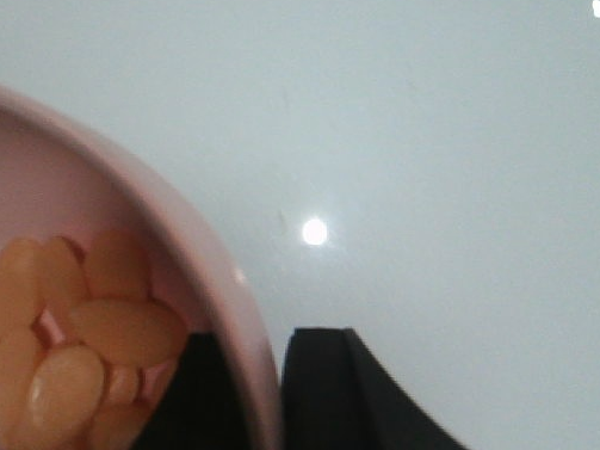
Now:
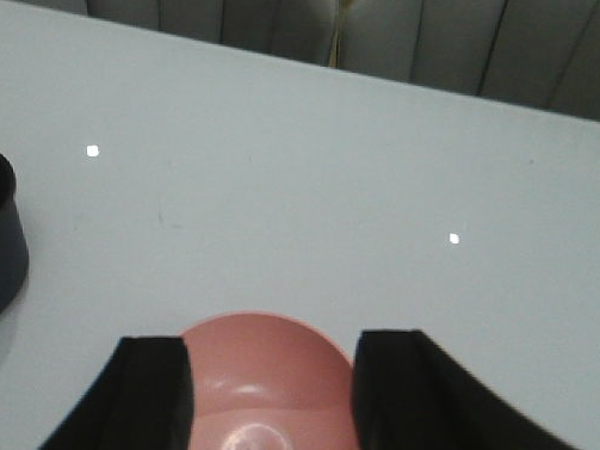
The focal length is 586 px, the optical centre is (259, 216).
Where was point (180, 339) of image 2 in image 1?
on the gripper
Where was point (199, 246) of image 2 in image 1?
[346, 293]
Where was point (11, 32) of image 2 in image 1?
out of view
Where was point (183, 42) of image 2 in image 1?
out of view
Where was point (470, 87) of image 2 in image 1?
out of view
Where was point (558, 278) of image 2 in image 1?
out of view
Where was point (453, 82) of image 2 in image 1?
out of view
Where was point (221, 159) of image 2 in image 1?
[371, 107]
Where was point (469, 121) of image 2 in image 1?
out of view
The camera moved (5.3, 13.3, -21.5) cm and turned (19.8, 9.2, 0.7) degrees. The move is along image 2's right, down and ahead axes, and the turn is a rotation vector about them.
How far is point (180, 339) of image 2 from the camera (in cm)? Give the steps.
Same point in image 1: it moves with the camera, so can't triangulate
Depth by eye ≈ 10.6 cm
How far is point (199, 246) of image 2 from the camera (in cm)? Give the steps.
Same point in image 1: (346, 293)
Lens distortion: small
Corrected for the turn = (346, 293) rotated by (-19.8, -9.2, -0.7) degrees = (257, 516)
Parallax in y = 516 - 246 = 270 px
Pixels from centre = 516 - 216 = 300 px
Depth = (focal length * move down - pixels from centre * move ahead) / parallax = (586 * 13.3 - 300 * (-21.5)) / 270 = (7793.8 - (-6450)) / 270 = 14243.8 / 270 = 52.8 cm
